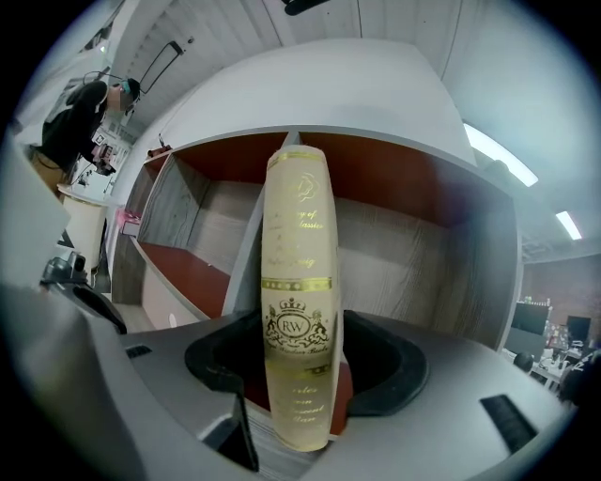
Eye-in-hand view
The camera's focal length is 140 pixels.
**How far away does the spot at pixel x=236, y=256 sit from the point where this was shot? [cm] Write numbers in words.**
Twenty-seven centimetres.

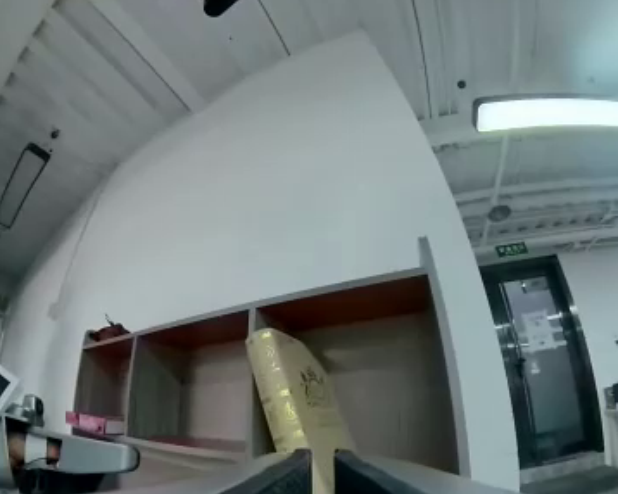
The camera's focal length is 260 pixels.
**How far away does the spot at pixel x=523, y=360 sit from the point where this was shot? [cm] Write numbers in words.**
Two hundred twenty-eight centimetres.

